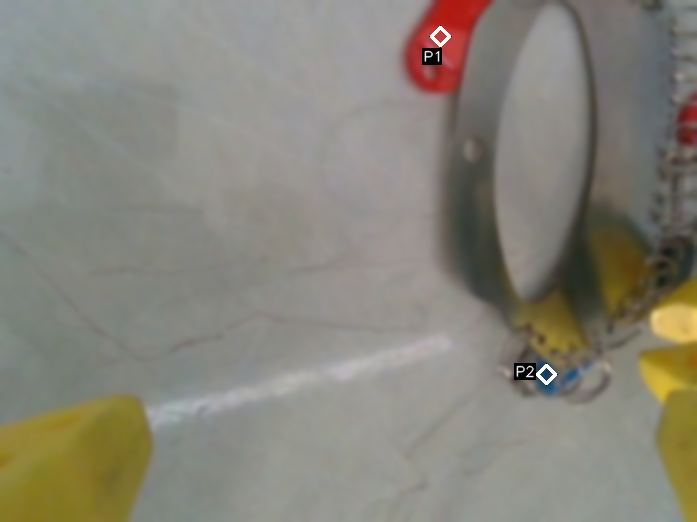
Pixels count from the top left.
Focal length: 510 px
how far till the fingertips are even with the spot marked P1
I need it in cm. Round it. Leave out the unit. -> 11
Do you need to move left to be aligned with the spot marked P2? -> No.
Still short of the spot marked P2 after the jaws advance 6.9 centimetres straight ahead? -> Yes.
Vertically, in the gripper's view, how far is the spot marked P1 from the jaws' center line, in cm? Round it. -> 6 up
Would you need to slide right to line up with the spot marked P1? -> Yes.
